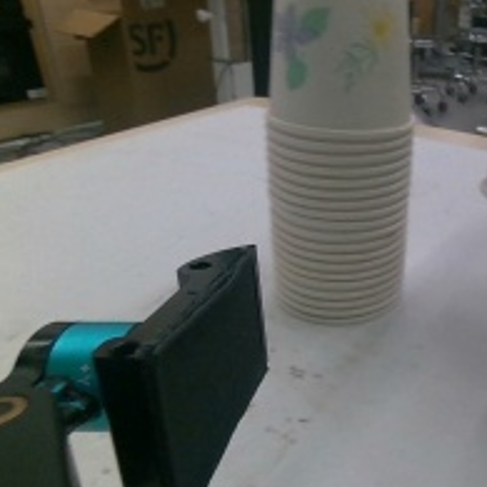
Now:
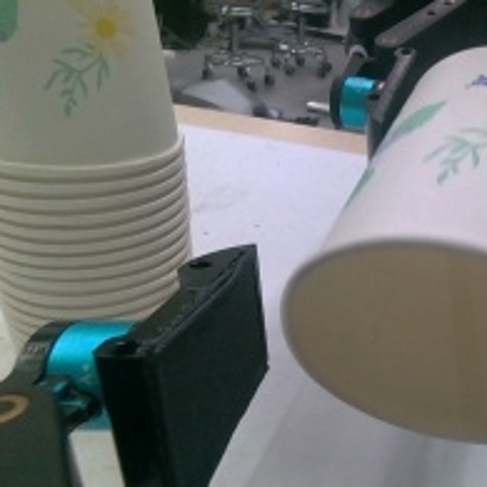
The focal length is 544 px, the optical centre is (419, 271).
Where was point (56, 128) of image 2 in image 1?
[338, 101]
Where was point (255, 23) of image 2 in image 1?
[435, 54]
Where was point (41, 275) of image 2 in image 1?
[309, 214]
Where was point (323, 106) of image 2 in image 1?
out of view
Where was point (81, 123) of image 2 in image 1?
[354, 98]
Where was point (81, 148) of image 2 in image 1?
[351, 117]
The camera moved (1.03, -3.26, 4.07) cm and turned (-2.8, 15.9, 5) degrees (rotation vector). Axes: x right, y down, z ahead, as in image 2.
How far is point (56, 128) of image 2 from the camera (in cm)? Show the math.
Same point in image 1: (338, 101)
Lens distortion: too large to triangulate
Depth by eye ≈ 16.7 cm
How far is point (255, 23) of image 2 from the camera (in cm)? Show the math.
Same point in image 1: (435, 54)
Lens distortion: small
Without the rotation = (435, 54) rotated by (2.8, -15.9, -5) degrees = (258, 20)
Shift in x = 258 - 255 = 3 px, too small to triangulate
Depth by eye ≈ 355.3 cm
